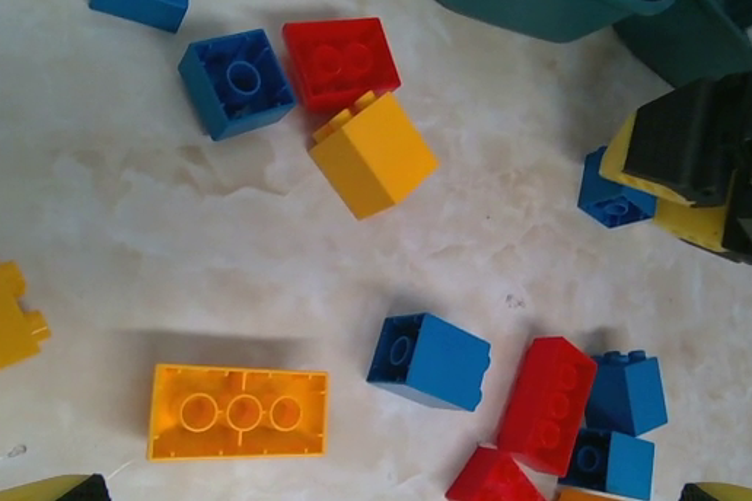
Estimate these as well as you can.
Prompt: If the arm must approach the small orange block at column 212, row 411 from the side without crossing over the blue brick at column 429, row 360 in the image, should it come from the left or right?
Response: left

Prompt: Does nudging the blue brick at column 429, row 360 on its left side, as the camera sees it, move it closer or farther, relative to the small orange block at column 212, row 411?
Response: farther

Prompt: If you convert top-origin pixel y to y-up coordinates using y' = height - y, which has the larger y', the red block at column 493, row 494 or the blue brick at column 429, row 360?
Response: the blue brick

